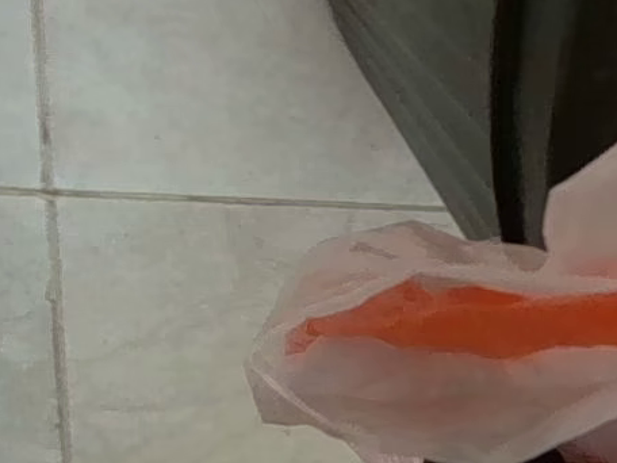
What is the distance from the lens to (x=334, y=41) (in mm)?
360

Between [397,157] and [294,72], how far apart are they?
0.055 metres

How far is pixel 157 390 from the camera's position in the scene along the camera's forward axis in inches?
16.08

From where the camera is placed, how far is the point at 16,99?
35.7 centimetres

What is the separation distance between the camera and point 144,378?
405 mm

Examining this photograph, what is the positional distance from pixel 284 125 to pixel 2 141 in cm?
10.3

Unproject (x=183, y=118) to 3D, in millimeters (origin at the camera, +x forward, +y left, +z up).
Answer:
(365, 46, 43)

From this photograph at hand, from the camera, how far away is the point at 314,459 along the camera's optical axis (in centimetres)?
43.3

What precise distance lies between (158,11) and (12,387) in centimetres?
16.9

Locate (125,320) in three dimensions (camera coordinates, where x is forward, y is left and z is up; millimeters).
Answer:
(394, 74, -38)

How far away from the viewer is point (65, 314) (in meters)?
0.390

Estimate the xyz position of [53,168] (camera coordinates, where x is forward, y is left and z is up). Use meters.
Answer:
(0.367, 0.093, 0.023)

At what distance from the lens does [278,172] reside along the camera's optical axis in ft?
1.237

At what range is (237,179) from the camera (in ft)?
1.234

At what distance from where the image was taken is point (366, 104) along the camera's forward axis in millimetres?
371
